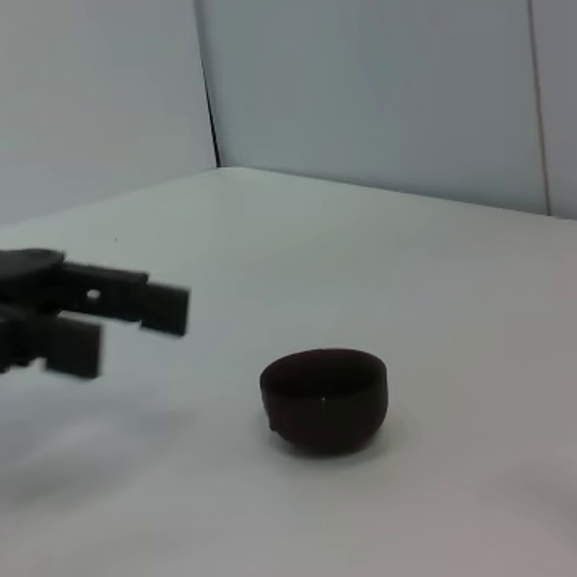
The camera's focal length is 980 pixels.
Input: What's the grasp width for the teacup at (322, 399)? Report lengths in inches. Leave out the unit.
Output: 2.1
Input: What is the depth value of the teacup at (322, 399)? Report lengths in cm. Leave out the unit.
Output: 40.5
